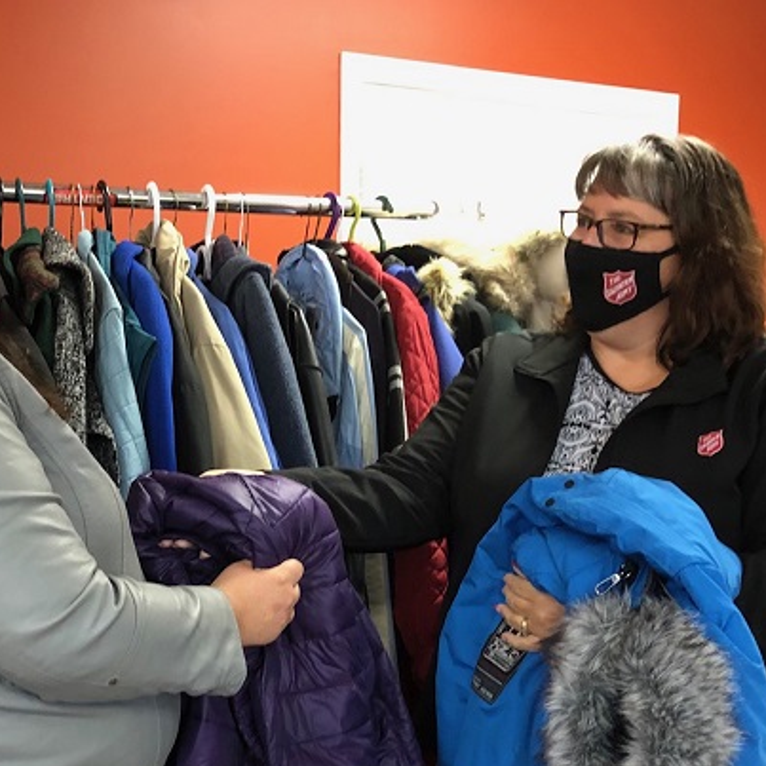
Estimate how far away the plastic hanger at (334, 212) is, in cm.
190.8
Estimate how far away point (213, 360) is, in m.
1.534
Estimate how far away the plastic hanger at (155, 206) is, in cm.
166.6
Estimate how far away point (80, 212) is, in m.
2.275
